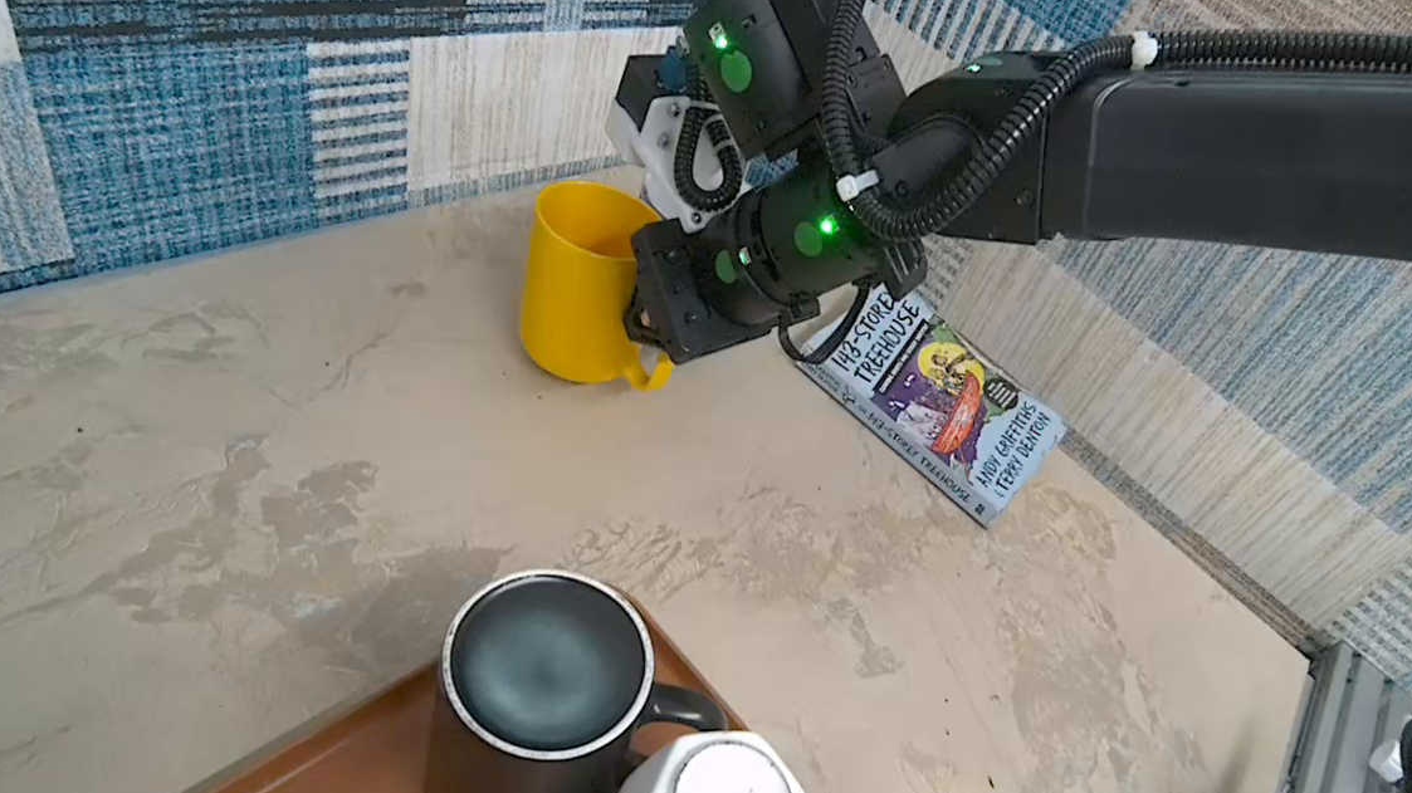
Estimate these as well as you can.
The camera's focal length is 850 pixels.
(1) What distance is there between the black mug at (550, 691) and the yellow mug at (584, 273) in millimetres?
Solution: Around 255 mm
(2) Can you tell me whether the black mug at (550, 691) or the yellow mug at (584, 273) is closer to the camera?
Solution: The black mug
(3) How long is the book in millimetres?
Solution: Around 183 mm
